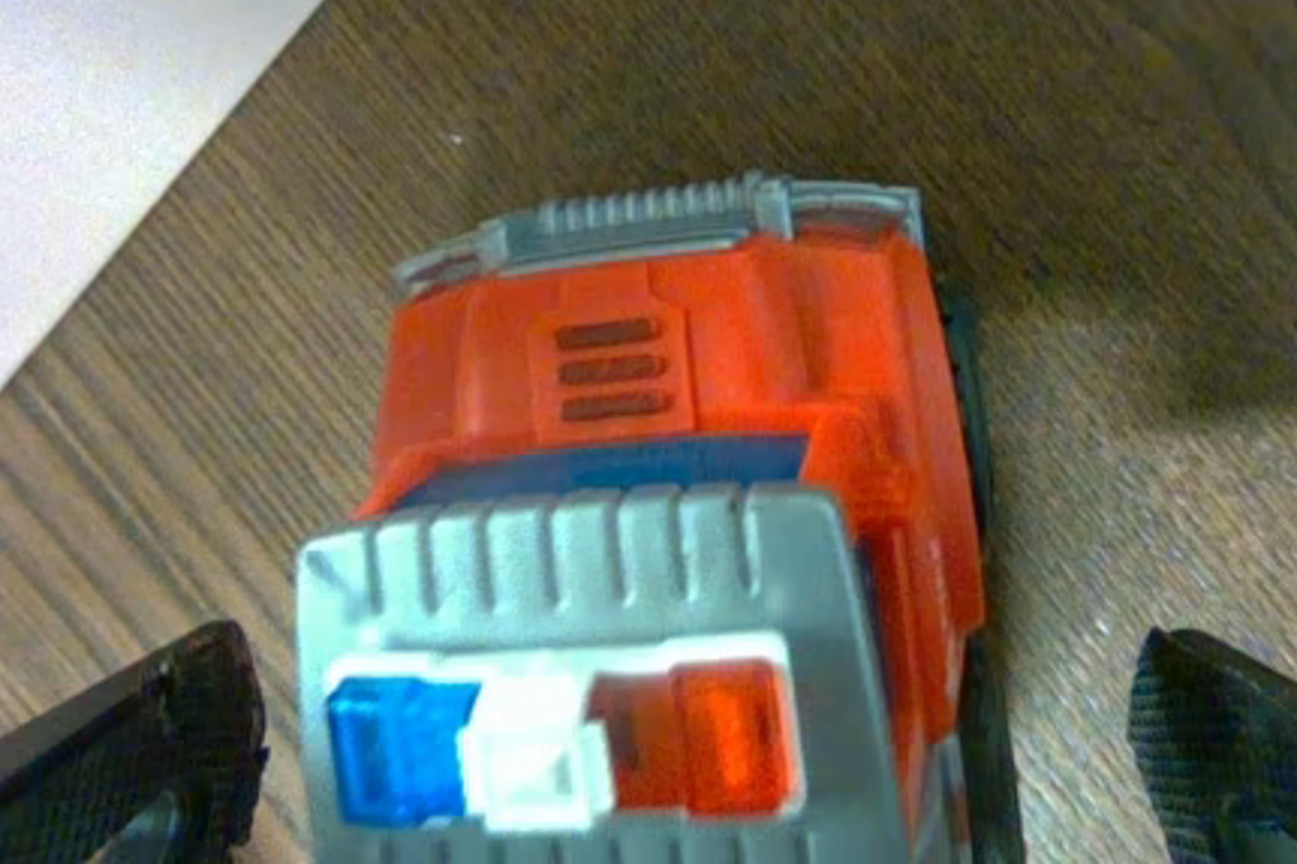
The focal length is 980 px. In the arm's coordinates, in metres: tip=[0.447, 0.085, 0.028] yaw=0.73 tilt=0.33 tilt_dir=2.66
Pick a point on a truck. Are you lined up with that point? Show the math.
Truck: at (639, 597)
Going straight down, the gripper lands at: (741, 545)
Offset right in the picture ≈ 0.000 m
Offset up in the picture ≈ 0.021 m, ignoring height (the point only appears below the landing spot because of the viewpoint)
Picture right, in the arm's axes = (cos(yaw), sin(yaw)) = (cos(0.73), sin(0.73)) = (0.745, 0.667)
Picture up, in the arm's axes = (-sin(yaw), cos(yaw)) = (-0.667, 0.745)
Move = offset right × picture right + offset up × picture up = 0.000 × (0.745, 0.667) + 0.021 × (-0.667, 0.745) = (-0.014, 0.016) m
Target = tip + move = (0.447, 0.085) + (-0.014, 0.016) = (0.433, 0.101) m
Length of the move = √((-0.014)² + 0.016²) = 0.021 m
Lined up (within 0.02 m)? 0.021 ≥ 0.02, so no
